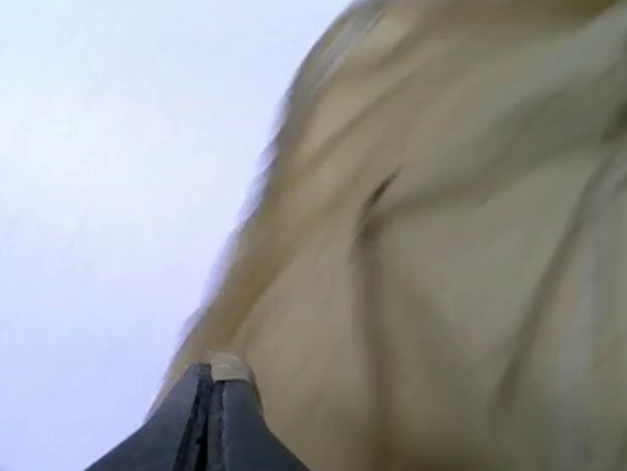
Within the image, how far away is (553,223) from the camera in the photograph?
22.0cm

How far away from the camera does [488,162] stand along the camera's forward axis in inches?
8.95

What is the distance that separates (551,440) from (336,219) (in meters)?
0.09

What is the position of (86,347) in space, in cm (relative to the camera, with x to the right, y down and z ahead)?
(-9.5, 4.7, 29.5)

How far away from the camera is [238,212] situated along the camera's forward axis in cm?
28.5

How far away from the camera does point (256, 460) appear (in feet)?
0.30

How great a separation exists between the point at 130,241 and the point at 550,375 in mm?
173

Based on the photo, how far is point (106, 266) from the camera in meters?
0.30

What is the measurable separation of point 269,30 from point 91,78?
86mm

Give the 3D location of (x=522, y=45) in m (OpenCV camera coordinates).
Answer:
(0.064, -0.059, 0.239)

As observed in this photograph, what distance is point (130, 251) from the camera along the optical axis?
0.975 ft

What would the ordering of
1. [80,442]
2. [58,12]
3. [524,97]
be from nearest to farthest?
[524,97] < [80,442] < [58,12]

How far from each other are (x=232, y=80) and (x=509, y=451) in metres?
0.18

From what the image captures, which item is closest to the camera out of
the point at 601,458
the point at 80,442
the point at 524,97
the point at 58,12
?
the point at 601,458

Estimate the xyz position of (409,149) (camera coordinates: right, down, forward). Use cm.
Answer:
(2.9, -2.6, 23.2)

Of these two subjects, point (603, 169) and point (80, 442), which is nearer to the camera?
point (603, 169)

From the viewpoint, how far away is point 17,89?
1.104ft

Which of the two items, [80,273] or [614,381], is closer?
[614,381]

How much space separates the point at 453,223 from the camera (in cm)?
22.6

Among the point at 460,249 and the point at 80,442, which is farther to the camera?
the point at 80,442

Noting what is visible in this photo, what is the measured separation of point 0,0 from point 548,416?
1.019 ft

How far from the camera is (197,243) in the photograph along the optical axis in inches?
11.34
